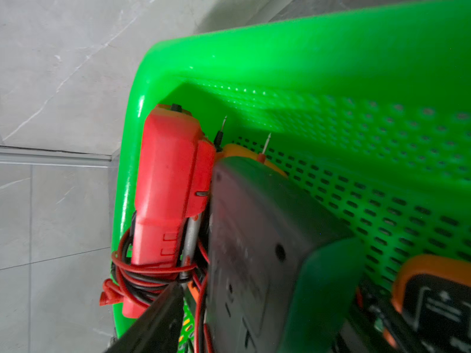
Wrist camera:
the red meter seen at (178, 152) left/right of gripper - left
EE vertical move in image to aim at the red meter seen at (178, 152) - up
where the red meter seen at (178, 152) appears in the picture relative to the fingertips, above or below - above
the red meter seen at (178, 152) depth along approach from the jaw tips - 0.066 m
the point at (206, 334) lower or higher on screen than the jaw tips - lower
